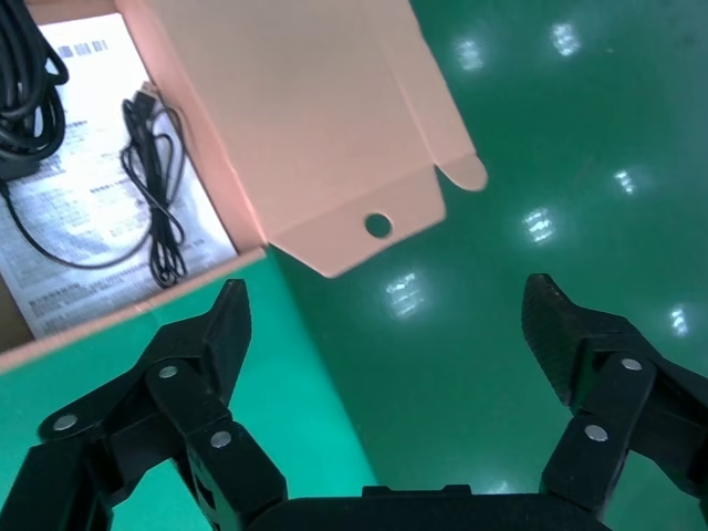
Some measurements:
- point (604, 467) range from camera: 0.075 meters.
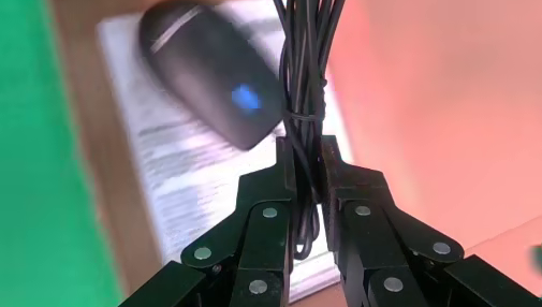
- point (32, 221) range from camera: 0.285 meters.
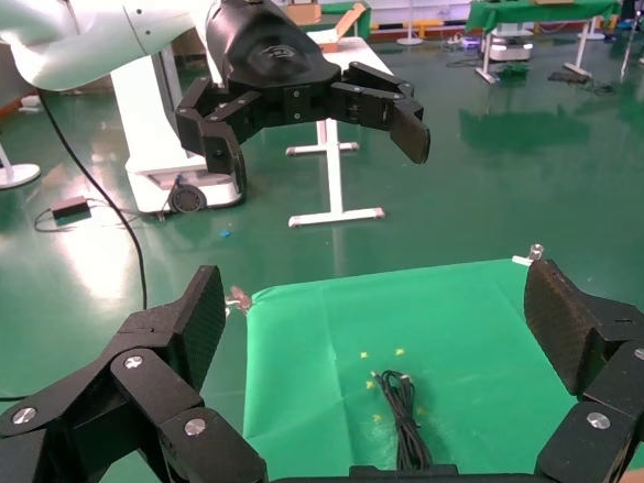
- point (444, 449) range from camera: 0.636 meters.
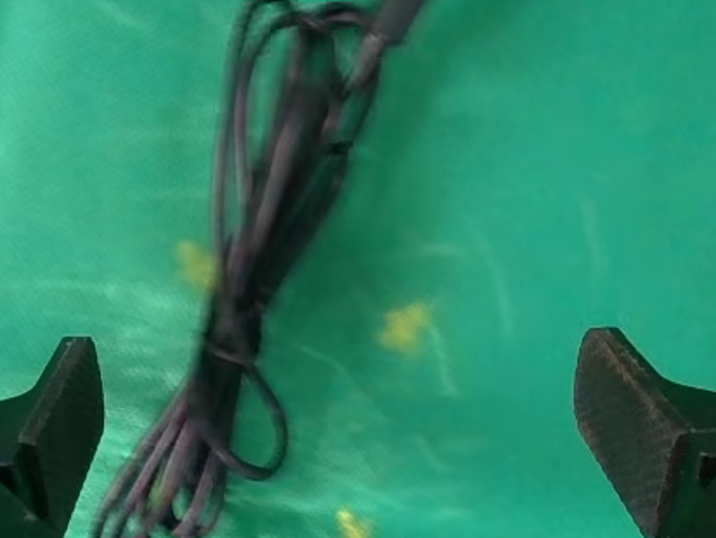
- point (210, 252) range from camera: 0.191 meters.
